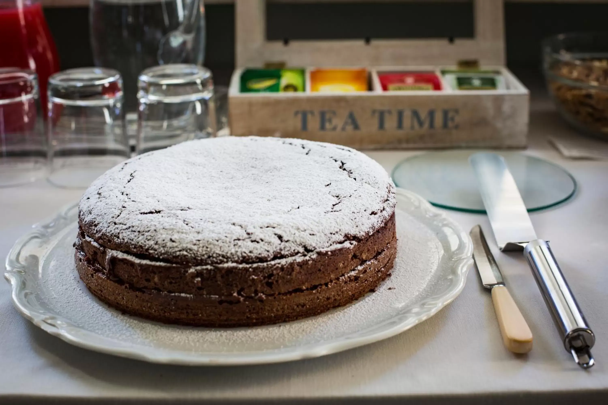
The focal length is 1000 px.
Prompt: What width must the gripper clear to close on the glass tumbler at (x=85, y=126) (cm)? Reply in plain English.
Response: The glass tumbler at (x=85, y=126): about 7.3 cm.

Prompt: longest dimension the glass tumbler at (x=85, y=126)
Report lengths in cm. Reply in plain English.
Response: 11.7 cm, roughly.

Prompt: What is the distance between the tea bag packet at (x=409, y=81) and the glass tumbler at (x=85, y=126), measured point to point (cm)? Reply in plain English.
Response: Estimated: 34.2 cm.

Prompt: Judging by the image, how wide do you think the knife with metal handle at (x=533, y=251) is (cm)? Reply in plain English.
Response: 3.8 cm, roughly.

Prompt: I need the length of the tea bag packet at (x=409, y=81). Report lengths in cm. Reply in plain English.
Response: Around 6.7 cm, longest side.

